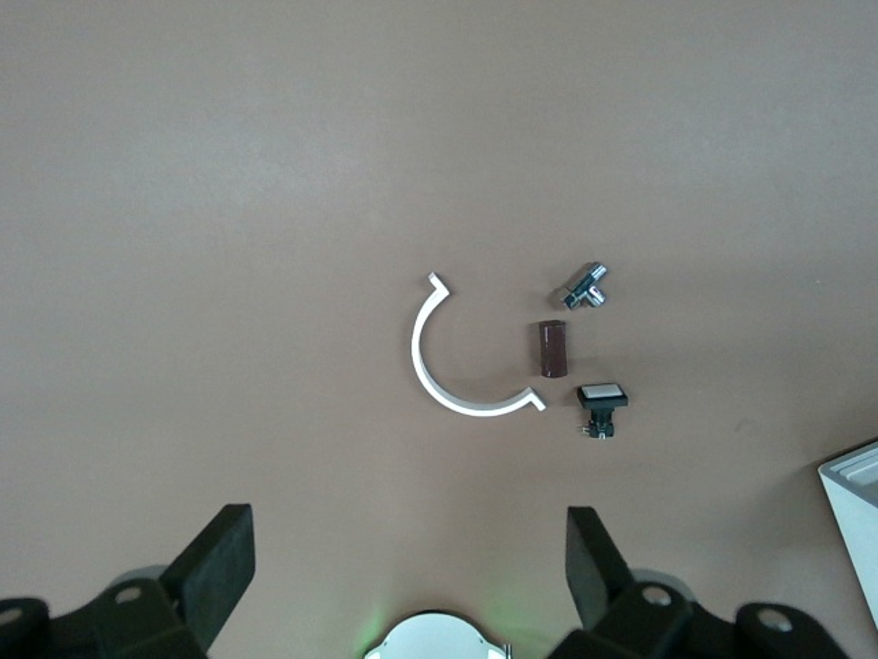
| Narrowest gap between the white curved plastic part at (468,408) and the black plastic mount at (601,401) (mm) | 40 mm |
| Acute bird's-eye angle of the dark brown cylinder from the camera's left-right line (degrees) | 84 deg |
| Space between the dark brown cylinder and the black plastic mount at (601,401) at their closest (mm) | 29 mm |
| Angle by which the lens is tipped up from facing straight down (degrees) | 12 deg |
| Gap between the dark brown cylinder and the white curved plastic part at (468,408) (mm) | 20 mm |
